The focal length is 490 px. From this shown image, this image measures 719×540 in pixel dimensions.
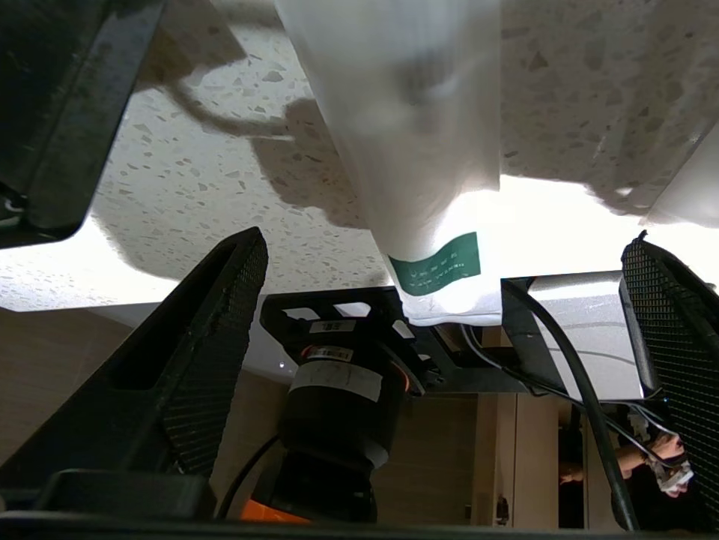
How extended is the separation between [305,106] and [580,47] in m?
0.06

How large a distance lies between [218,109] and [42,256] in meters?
0.16

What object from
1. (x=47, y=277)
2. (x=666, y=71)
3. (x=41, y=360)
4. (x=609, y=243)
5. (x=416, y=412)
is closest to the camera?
(x=666, y=71)

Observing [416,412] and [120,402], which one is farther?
[416,412]

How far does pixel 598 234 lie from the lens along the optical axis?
137 mm

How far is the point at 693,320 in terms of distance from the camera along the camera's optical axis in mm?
85

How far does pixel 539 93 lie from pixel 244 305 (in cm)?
7.5

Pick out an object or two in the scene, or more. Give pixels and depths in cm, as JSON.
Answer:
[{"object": "green label", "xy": [437, 265], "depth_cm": 14.6}, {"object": "speckled counter", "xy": [188, 172], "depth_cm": 14.6}]

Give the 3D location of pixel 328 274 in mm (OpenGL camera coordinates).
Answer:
(-12, -2, -199)

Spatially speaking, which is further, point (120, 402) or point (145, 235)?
point (145, 235)

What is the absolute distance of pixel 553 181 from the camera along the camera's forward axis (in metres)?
0.12

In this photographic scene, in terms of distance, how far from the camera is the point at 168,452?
7.6 centimetres

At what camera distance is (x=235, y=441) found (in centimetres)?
163.3

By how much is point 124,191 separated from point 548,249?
0.449 feet

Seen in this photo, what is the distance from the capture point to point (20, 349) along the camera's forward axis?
3.869 ft

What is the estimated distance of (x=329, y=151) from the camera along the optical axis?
0.410 feet

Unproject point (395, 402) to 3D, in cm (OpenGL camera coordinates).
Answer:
(2.6, -9.7, -35.5)

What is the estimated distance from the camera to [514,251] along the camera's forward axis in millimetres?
156
